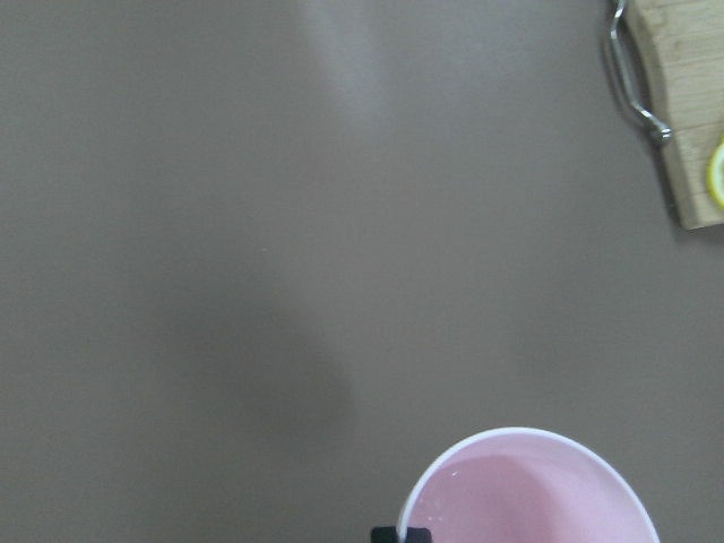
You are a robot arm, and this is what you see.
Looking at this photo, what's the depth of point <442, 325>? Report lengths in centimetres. ~34 centimeters
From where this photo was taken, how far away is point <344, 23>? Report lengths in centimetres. ~37 centimeters
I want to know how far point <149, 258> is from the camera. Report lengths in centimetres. ~33 centimeters
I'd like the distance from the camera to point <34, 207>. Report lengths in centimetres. ~34 centimeters
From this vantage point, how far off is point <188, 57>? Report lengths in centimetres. ~36 centimeters
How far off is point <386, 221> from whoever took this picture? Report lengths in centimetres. ~35 centimeters
